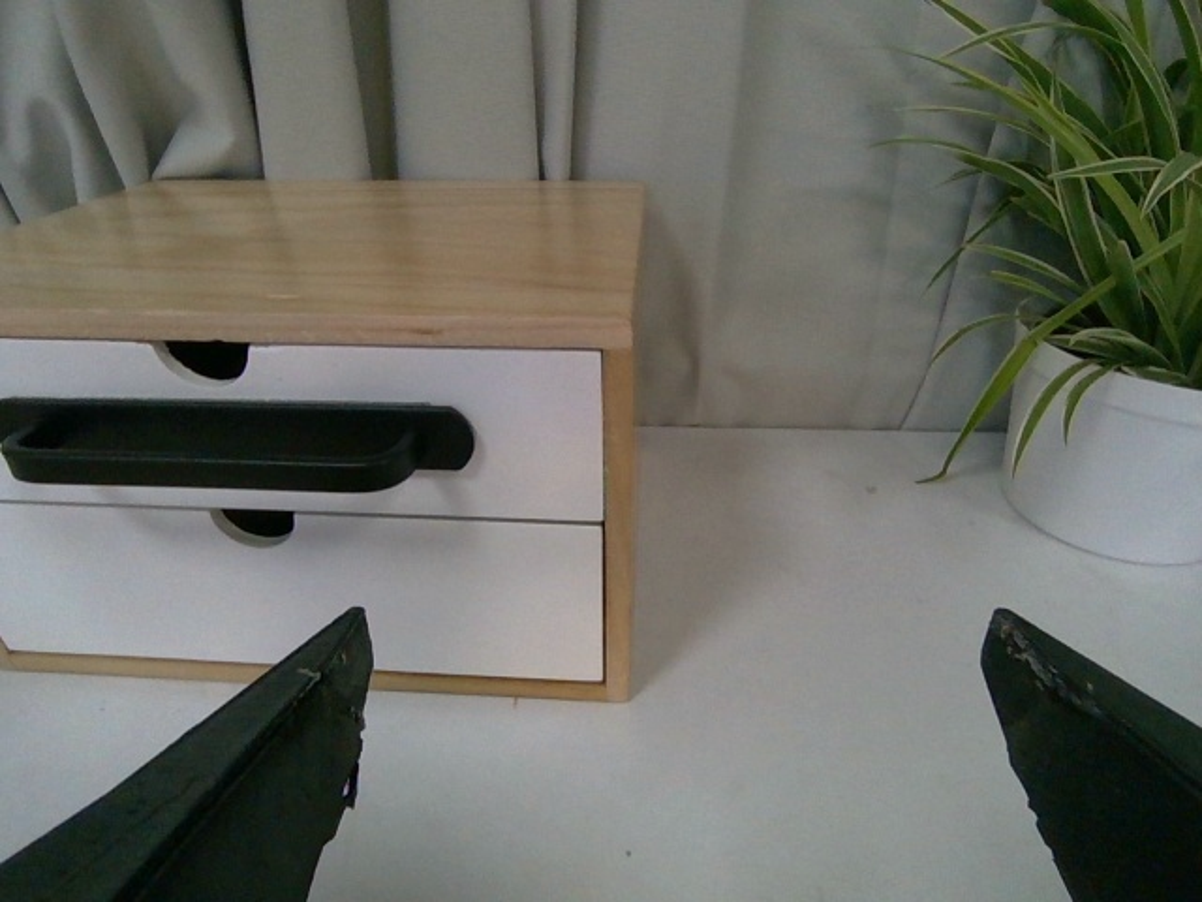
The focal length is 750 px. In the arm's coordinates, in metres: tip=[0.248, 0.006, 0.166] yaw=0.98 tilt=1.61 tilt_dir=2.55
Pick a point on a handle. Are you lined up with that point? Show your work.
Handle: pixel (277, 446)
Going straight down, the gripper lands: below the picture
Offset right in the picture ~ -0.138 m
Offset up in the picture ~ 0.186 m
Picture right, in the arm's axes = (cos(yaw), sin(yaw)) = (cos(0.98), sin(0.98)) = (0.557, 0.830)
Picture up, in the arm's axes = (-sin(yaw), cos(yaw)) = (-0.830, 0.557)
Move = offset right * picture right + offset up * picture up = -0.138 * (0.557, 0.830) + 0.186 * (-0.830, 0.557) = (-0.231, -0.011) m
New position = tip + move = (0.248, 0.006) + (-0.231, -0.011) = (0.017, -0.005) m
Length of the move = sqrt((-0.231)**2 + (-0.011)**2) = 0.231 m
Lined up (within 0.02 m)? 0.231 >= 0.02, so no
